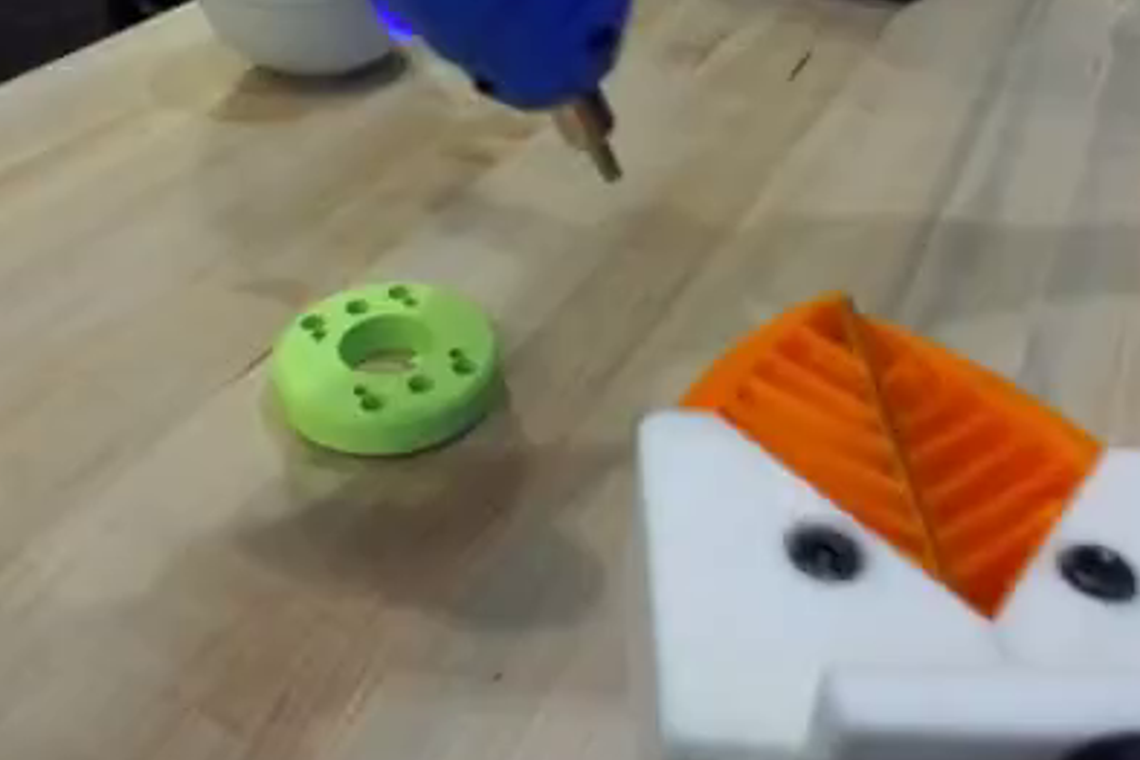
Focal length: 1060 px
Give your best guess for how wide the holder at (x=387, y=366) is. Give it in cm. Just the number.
8.7

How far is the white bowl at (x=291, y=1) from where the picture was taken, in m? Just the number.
0.587

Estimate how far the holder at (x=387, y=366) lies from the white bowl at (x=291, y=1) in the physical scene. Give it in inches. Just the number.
10.2

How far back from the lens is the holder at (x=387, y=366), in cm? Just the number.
43.3

